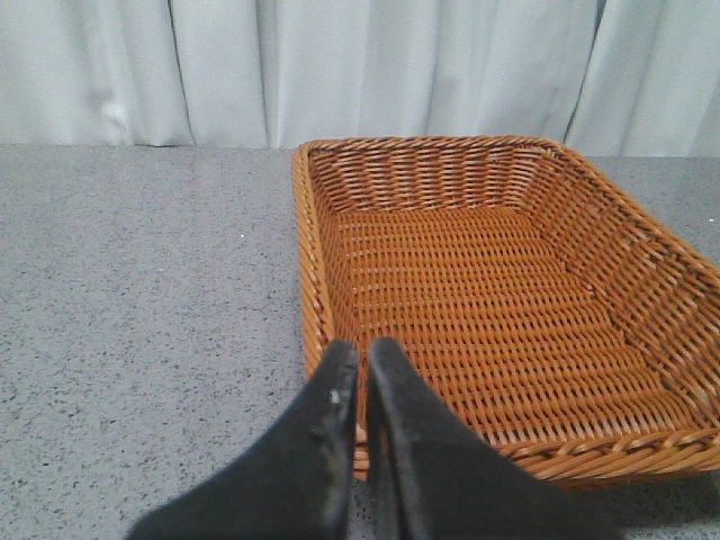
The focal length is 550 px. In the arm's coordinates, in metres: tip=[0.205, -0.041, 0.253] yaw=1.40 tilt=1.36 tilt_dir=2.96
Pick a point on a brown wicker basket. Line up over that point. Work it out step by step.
Brown wicker basket: pixel (320, 293)
Where the gripper would land: below the picture
Error right in the picture ≈ -0.012 m
Error up in the picture ≈ 0.148 m
Picture right, in the arm's axes = (cos(yaw), sin(yaw)) = (cos(1.40), sin(1.40)) = (0.170, 0.985)
Picture up, in the arm's axes = (-sin(yaw), cos(yaw)) = (-0.985, 0.170)
Move = error right × picture right + error up × picture up = -0.012 × (0.170, 0.985) + 0.148 × (-0.985, 0.170) = (-0.148, 0.013) m
New position = tip + move = (0.205, -0.041) + (-0.148, 0.013) = (0.057, -0.028) m
Length of the move = √((-0.148)² + 0.013²) = 0.149 m
Already lined up (within 0.02 m)? 0.149 ≥ 0.02, so no
